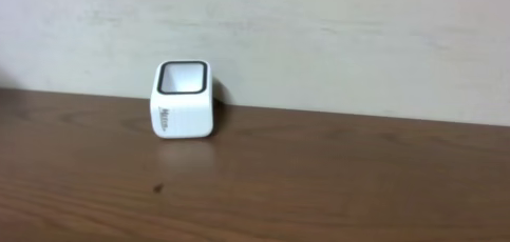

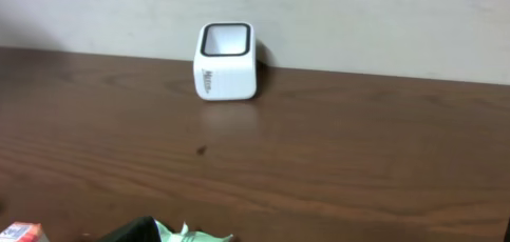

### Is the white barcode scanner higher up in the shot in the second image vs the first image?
Yes

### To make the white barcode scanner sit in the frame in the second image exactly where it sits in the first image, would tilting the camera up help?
Yes

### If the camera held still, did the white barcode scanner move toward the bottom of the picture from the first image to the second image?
No

